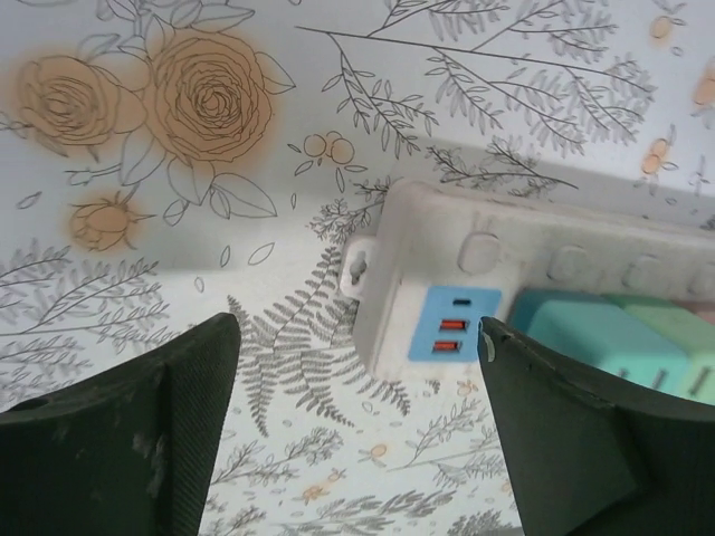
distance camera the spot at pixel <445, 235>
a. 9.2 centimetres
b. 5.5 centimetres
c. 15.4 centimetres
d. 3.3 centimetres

c. 15.4 centimetres

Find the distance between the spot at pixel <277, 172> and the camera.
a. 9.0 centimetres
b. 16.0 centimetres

b. 16.0 centimetres

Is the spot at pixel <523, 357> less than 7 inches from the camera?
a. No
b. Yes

b. Yes

